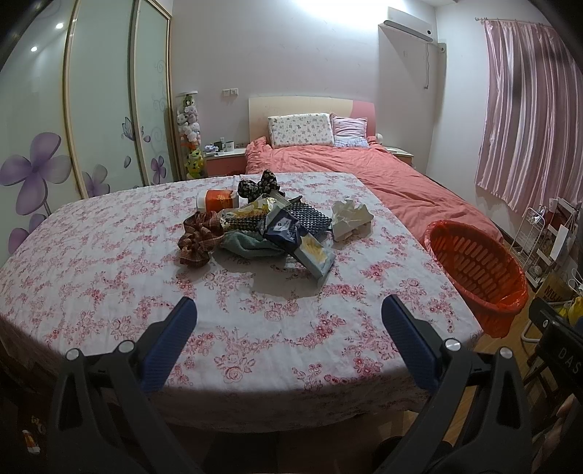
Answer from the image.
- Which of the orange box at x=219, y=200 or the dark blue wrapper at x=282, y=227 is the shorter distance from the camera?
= dark blue wrapper
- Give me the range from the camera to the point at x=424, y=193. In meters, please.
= 1.235
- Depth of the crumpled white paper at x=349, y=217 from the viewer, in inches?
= 14.3
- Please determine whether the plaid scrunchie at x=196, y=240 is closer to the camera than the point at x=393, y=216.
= Yes
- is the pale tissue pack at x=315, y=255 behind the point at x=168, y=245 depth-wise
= No
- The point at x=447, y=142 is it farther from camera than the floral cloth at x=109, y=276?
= Yes
